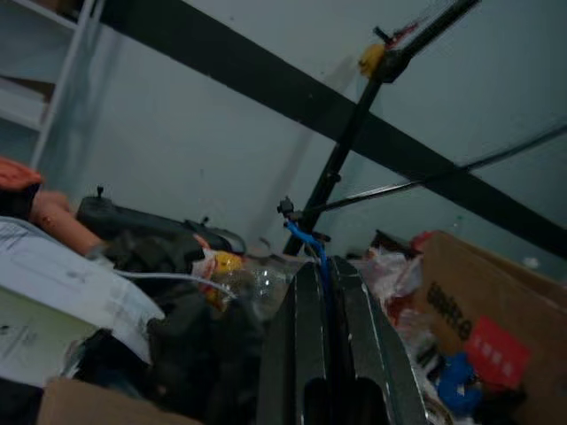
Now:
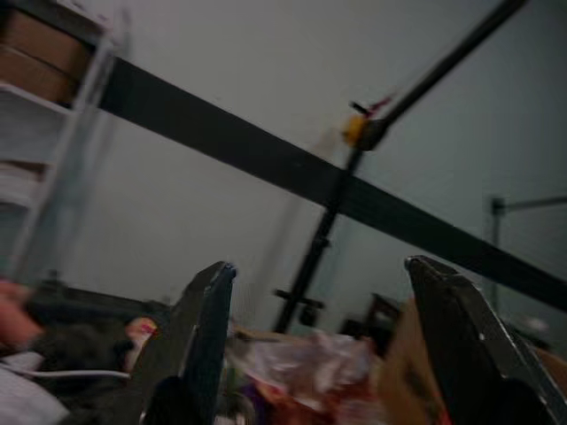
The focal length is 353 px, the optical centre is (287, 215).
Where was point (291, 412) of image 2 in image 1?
hidden
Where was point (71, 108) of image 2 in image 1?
[77, 22]
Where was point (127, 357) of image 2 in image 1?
[196, 265]
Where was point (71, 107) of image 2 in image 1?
[77, 21]
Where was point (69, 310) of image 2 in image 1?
[121, 224]
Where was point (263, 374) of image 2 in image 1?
hidden
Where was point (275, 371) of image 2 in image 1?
hidden
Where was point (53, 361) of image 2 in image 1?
[129, 266]
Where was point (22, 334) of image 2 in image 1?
[87, 242]
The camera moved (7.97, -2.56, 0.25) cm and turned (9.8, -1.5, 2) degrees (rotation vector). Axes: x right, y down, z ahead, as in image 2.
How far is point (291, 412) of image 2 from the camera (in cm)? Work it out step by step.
In image 1: hidden, so can't triangulate
Depth by eye ≈ 33.8 cm
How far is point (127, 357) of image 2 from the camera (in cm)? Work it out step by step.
In image 1: (196, 265)
Lens distortion: small
Corrected for the turn = (196, 265) rotated by (-9.8, 1.5, -2) degrees = (205, 331)
Disparity in x = 205 - 127 = 78 px
Pixels from centre = 205 - 287 = -82 px
Depth = (focal length · move right - pixels from centre · move ahead) / disparity = (353 · 7.97 - (-82) · 0.25) / 78 = (2813.41 - (-20.5)) / 78 = 2833.91 / 78 = 36.3 cm
